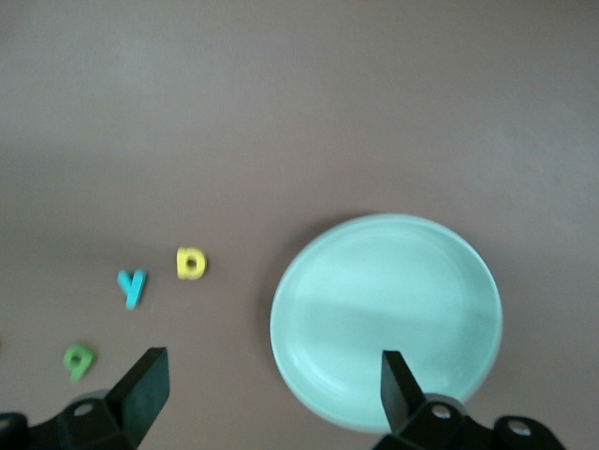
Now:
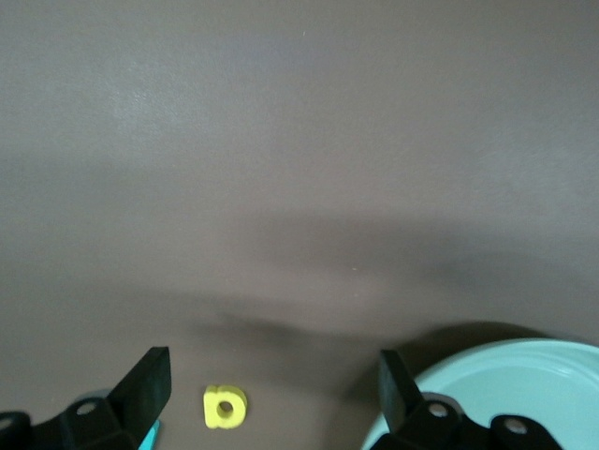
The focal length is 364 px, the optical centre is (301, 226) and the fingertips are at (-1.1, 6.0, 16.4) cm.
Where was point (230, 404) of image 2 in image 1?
[195, 262]
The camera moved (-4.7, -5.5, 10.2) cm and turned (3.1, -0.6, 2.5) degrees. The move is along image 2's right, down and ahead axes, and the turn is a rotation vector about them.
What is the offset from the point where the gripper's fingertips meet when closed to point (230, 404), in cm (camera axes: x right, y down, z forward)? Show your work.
In image 1: (195, 262)
Lens distortion: small
With the camera's turn undone = (195, 262) rotated by (-3.1, 0.6, -2.5) degrees = (200, 286)
Shift in y = 286 - 404 = -118 px
Pixels from centre = 286 - 226 = 60 px
Depth = (focal length * move down - pixels from centre * move ahead) / shift = (364 * (-5.5) - 60 * 10.2) / (-118) = (-2002 - 612) / (-118) = -2614 / (-118) = 22.2 cm
Right of the camera = (x - centre x) * depth / focal length = (230 - 301) * 22.2 / 364 = -4.3 cm
Down from the camera = (y - centre y) * depth / focal length = (404 - 226) * 22.2 / 364 = 10.9 cm
From the fingertips = (right, down, depth) - fingertips = (-4.3, 10.9, 22.2) - (-1.1, 6.0, 16.4) = (-3.2, 4.9, 5.8) cm
Between the fingers? no
